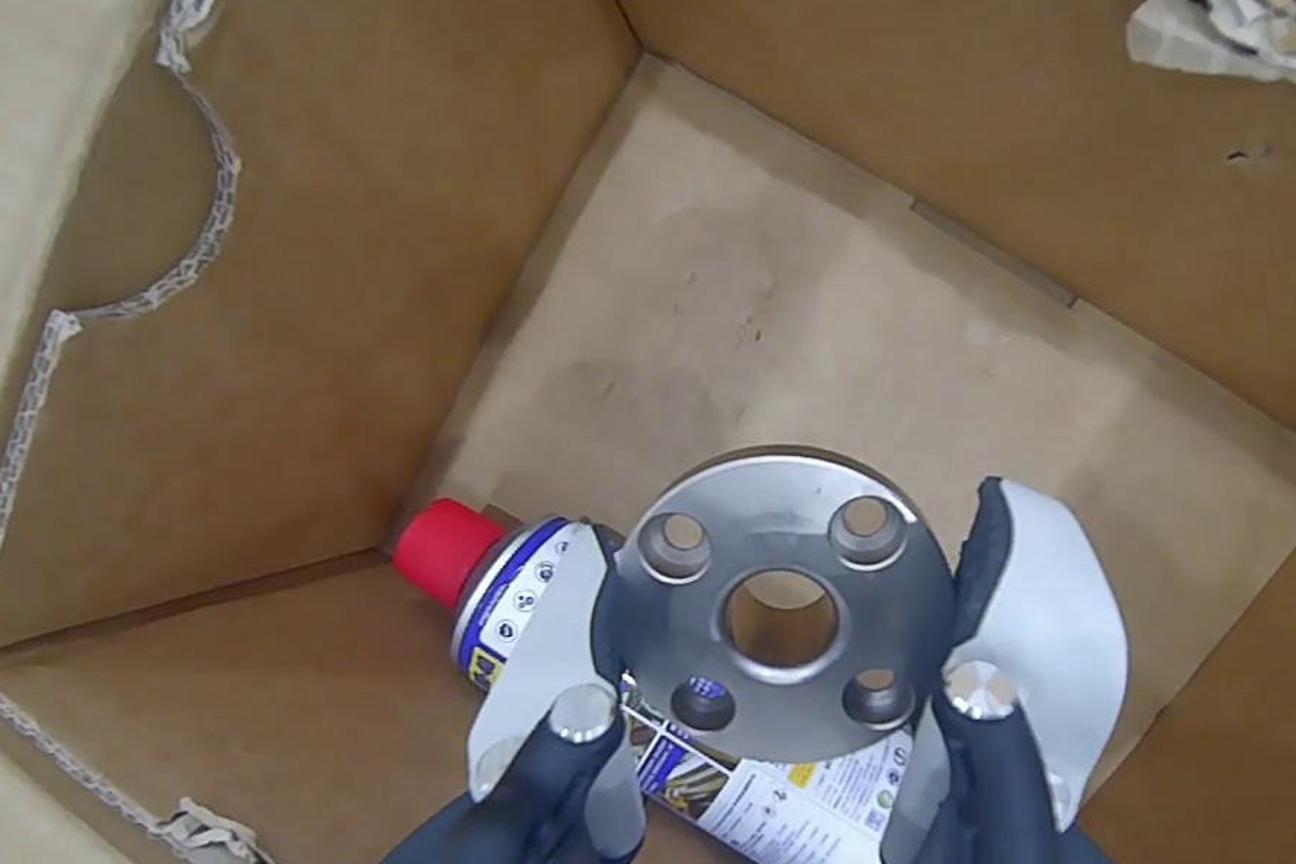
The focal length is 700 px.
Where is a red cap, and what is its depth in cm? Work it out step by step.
Location: (442, 538)
Edge pixels: (416, 587), (471, 510)
Apparent size = √((471 − 416)² + (587 − 510)²) = 95 px
Real size ≈ 3.1 cm
Distance = focal length × real size / apparent size = 700 × 3.1 / 95 = 22.8 cm
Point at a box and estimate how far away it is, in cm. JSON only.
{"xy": [1156, 276], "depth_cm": 18.7}
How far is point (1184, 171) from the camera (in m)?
0.138
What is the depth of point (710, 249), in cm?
25.1
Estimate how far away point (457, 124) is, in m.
0.188
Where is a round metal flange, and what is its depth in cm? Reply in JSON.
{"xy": [773, 625], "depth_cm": 12.5}
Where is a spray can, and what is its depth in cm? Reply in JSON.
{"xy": [734, 787], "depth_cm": 20.9}
